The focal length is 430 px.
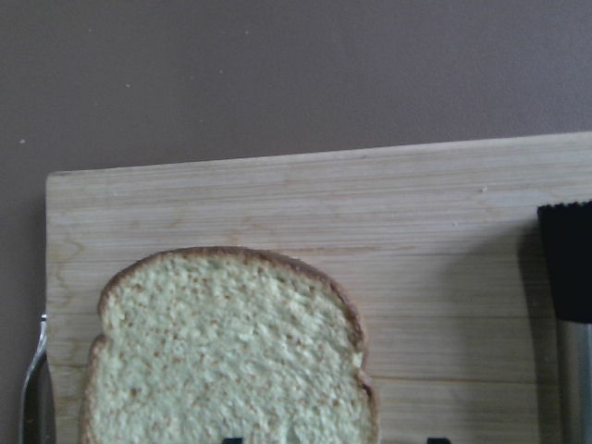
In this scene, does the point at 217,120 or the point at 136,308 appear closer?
the point at 136,308

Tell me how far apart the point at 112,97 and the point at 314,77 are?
100mm

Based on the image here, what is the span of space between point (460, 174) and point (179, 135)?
0.125 metres

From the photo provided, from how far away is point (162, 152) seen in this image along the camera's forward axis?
20.2 cm

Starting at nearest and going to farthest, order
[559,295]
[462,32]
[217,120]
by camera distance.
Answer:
[559,295], [462,32], [217,120]

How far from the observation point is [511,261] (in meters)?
0.153

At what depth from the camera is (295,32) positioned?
192mm

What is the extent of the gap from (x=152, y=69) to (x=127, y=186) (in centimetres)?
6.1

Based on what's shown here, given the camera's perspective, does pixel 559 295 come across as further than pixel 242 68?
No

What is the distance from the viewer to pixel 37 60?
0.221 metres

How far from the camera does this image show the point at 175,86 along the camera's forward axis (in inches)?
7.99

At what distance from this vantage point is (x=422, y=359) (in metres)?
0.157

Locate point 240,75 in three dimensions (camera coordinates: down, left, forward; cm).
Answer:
(-6.7, 2.6, 19.6)

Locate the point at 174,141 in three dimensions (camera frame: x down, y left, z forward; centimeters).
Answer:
(-3.7, 5.8, 20.1)

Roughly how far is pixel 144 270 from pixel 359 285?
3.20 inches

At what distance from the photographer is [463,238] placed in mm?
157

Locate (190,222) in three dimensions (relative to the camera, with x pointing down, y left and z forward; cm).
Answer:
(0.1, 4.5, 17.9)

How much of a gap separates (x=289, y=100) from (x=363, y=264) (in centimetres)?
8.0

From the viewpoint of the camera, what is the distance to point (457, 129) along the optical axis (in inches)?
6.86

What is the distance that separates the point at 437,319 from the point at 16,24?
255mm

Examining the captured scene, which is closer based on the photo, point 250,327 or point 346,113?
point 250,327

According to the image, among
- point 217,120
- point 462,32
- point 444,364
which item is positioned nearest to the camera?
point 444,364

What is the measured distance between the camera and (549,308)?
0.150 m
